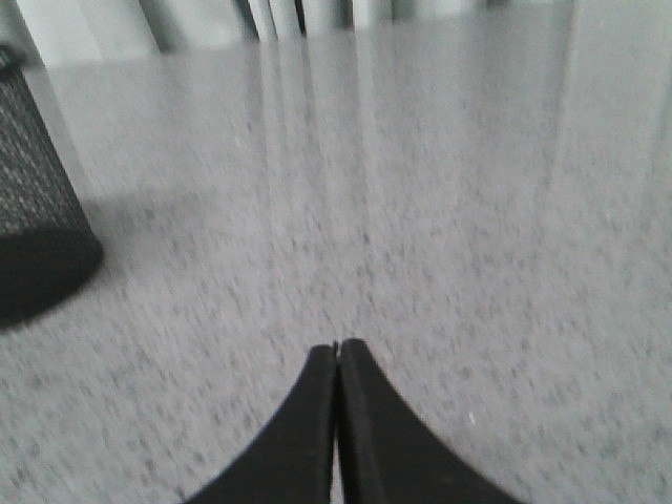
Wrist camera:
(1) I need the actual distance from the point at (576, 140) to the point at (253, 384), not the on-screen one.
Solution: It's about 245mm.
(2) Depth of the point at (492, 359) from the viewer?
Solution: The camera is 177mm from the point at (492, 359).
(3) Given 400mm, is the point at (218, 363) nearer the camera than that?
Solution: yes
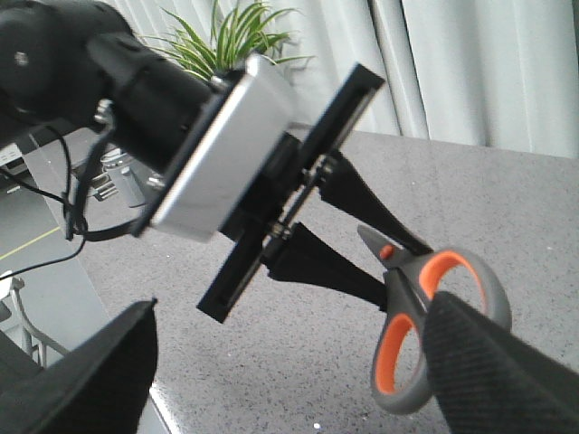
(4) I need the actual distance from the point at (163, 118) to the point at (508, 371), not the on-screen one.
Solution: It's about 197mm.
(5) Depth of the point at (104, 345) from the viewer?
Solution: The camera is 89mm from the point at (104, 345).
(6) Given 220mm, is the point at (495, 228) nearer the camera than that?
Solution: no
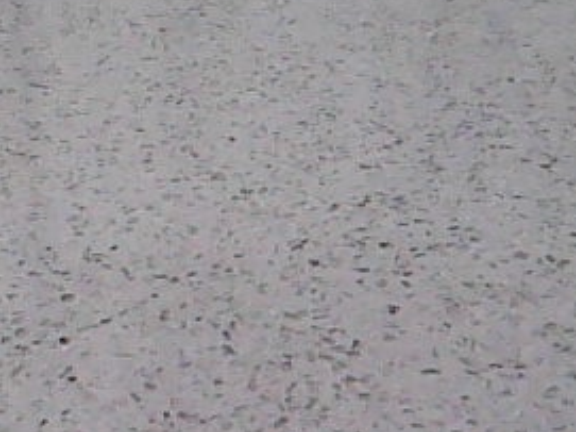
(7) I need the actual distance from the point at (311, 79) to the point at (383, 262), not the on-screen one.
Solution: It's about 90mm.
(8) Depth of the point at (351, 192) from the viewer?
Solution: The camera is 249mm from the point at (351, 192).
(9) Given 80mm, is the point at (205, 386) nearer the camera than that?
Solution: no
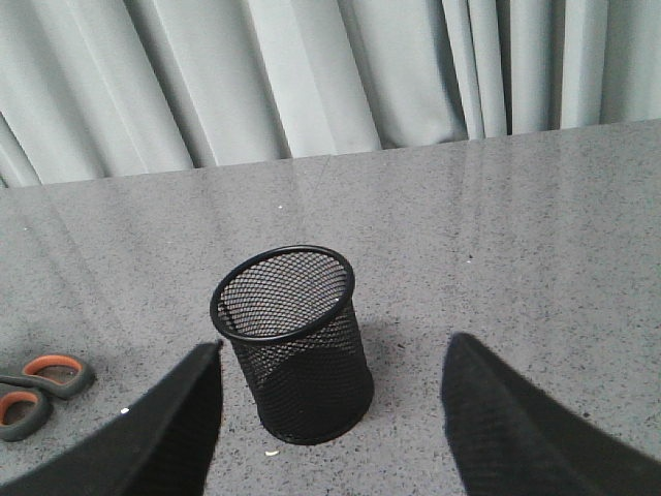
(10) I need the actual distance from the point at (632, 415) to the point at (326, 462), not the on-screen one.
Solution: It's about 179mm.
(11) Depth of the point at (632, 415) from the viewer?
Solution: The camera is 292mm from the point at (632, 415).
(12) Given 1000mm, is the point at (496, 79) nearer the camera than that?
Solution: yes
